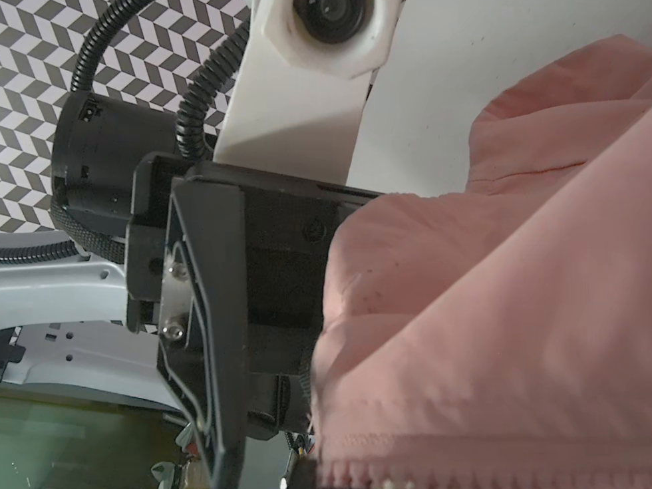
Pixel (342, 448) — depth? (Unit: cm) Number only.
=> 9.3
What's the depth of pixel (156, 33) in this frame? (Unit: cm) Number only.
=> 59.1
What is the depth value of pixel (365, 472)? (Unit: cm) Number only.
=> 8.8
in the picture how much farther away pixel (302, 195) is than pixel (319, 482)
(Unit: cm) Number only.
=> 6.3
